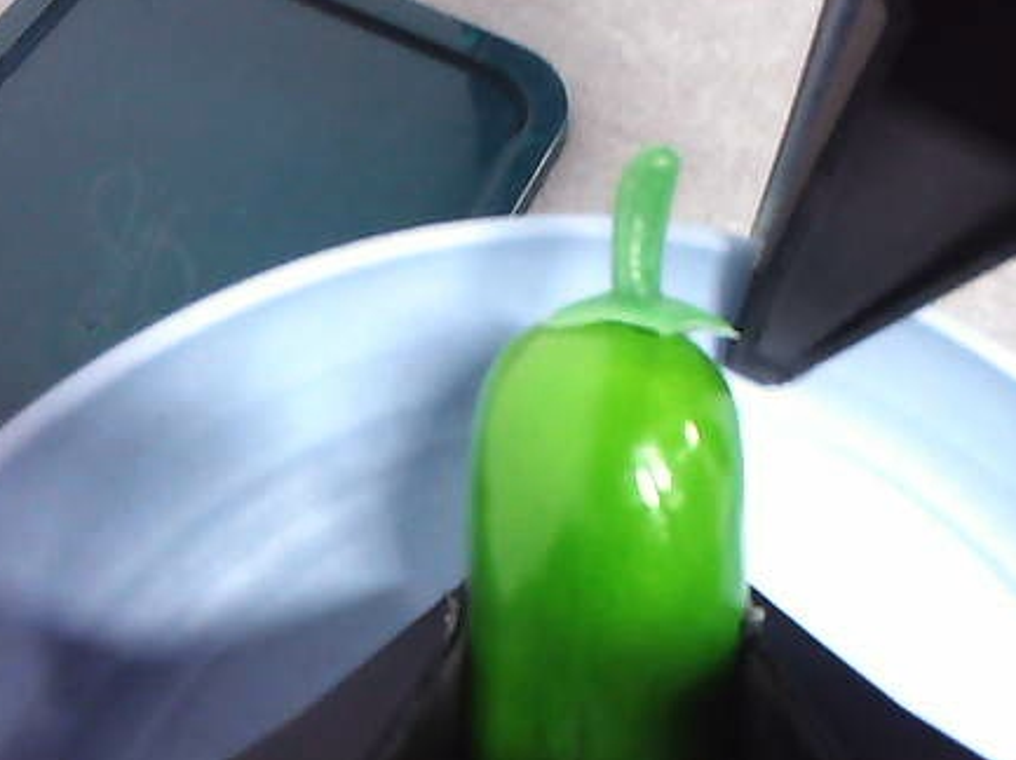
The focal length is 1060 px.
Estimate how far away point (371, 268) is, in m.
0.165
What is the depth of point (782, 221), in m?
0.127
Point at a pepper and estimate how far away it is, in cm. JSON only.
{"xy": [608, 587], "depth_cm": 10.2}
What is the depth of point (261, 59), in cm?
32.2
